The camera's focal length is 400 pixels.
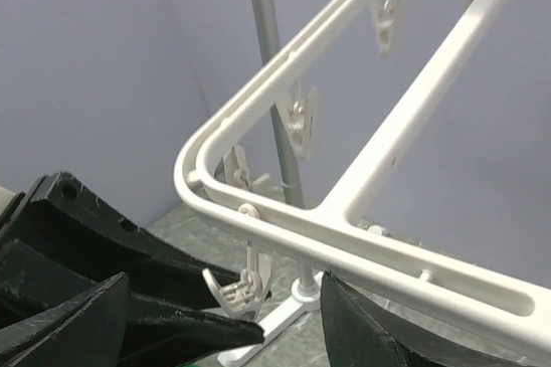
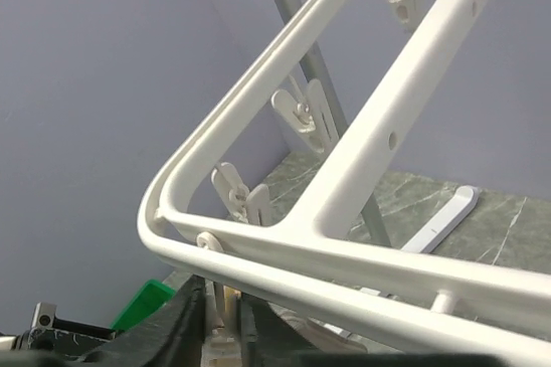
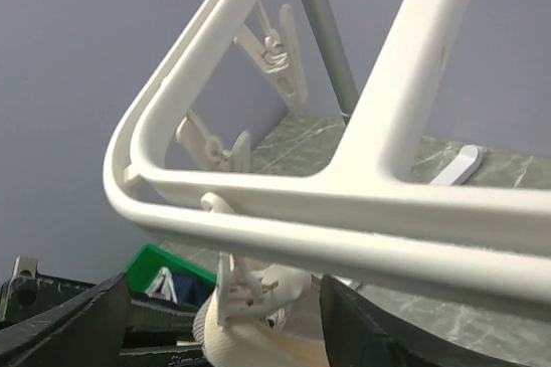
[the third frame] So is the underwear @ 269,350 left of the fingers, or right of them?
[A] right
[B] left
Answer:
[A] right
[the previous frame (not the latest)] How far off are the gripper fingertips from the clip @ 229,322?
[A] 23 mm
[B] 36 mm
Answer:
[A] 23 mm
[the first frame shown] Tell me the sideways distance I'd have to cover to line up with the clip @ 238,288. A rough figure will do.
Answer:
right: 6 mm
